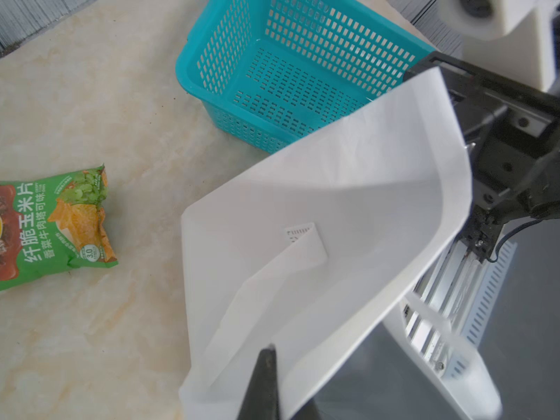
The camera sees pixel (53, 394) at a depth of 25.2 centimetres.
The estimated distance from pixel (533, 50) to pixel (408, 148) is 8.7 centimetres.
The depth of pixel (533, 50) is 12.9 centimetres.
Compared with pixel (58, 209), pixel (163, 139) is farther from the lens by 9.5 centimetres.
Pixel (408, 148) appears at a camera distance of 11.1 centimetres.
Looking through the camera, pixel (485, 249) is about 43.5 centimetres away.
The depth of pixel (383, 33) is 38.2 centimetres.
